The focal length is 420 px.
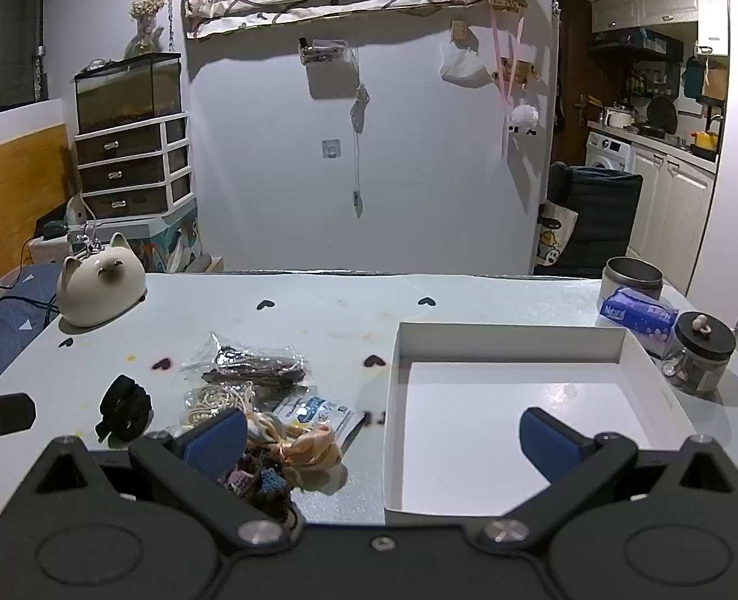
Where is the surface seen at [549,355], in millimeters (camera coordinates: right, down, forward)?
(240, 74, 520)

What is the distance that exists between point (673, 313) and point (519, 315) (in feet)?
0.823

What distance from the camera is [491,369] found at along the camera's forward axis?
513 mm

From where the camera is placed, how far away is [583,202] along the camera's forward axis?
1.295 meters

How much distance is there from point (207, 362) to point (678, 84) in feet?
10.740

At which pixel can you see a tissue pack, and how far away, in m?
[638, 313], 0.522 m

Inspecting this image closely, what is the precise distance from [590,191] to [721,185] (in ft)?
2.996

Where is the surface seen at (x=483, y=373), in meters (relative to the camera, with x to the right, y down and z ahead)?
(0.142, 0.092, 0.505)

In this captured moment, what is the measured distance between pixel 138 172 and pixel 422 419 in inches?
42.88

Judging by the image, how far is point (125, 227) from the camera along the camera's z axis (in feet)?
3.505

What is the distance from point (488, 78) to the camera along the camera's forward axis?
108.8 centimetres

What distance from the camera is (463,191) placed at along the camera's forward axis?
1276mm

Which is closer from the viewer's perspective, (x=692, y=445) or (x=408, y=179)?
(x=692, y=445)

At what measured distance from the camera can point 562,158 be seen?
3.084 m

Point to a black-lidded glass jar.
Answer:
(703, 353)

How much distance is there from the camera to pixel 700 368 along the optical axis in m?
0.417

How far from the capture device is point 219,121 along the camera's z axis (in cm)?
120.6

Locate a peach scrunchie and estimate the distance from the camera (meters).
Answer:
(310, 444), 0.371 meters

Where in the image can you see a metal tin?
(633, 277)

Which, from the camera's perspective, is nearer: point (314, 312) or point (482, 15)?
point (314, 312)

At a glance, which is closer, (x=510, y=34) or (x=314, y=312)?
(x=314, y=312)
